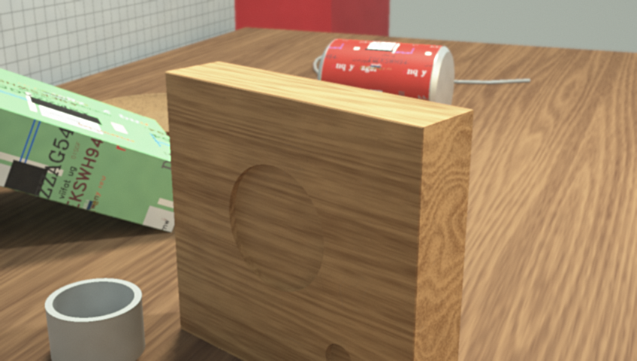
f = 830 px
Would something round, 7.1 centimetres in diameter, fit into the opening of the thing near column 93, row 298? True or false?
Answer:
false
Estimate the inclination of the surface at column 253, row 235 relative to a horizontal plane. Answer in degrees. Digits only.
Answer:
90
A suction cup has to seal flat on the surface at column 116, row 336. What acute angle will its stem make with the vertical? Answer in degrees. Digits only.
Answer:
90
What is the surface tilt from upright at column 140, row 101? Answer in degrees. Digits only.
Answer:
44
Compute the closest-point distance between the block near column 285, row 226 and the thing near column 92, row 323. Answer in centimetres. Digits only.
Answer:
1.9
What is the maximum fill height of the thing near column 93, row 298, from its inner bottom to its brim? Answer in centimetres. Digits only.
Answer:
2.3
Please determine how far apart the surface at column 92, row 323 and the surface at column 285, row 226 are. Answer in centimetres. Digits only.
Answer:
9.6
